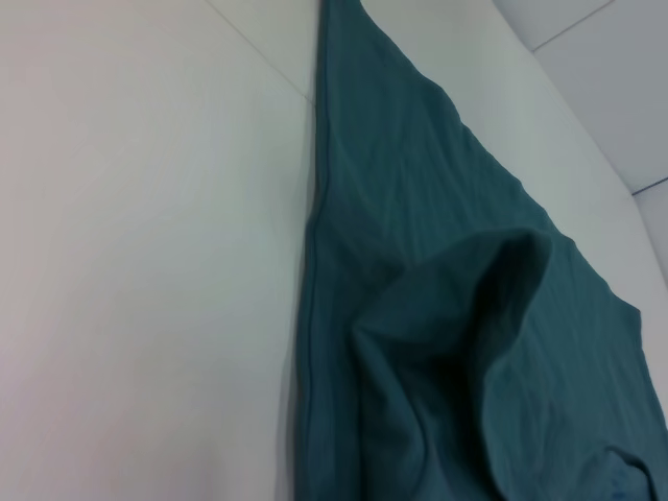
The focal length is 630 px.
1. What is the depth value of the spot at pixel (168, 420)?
7.7 in
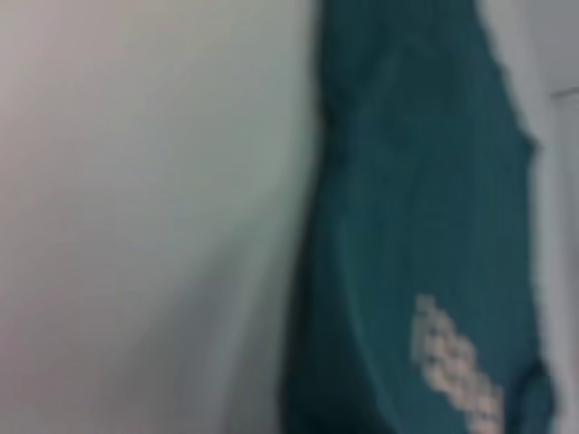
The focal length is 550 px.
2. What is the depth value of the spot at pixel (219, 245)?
8.3 in
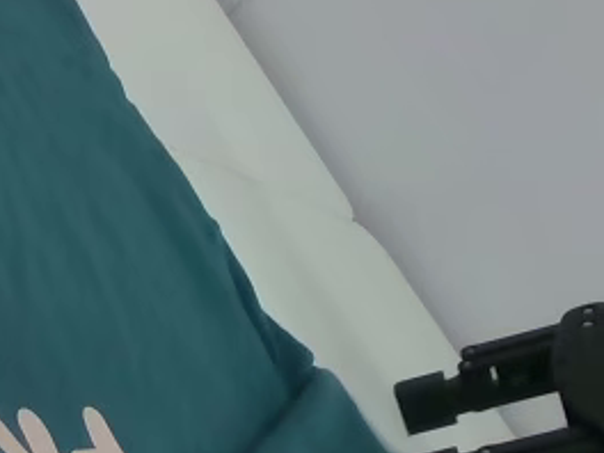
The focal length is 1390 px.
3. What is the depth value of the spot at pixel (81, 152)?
22.5 in
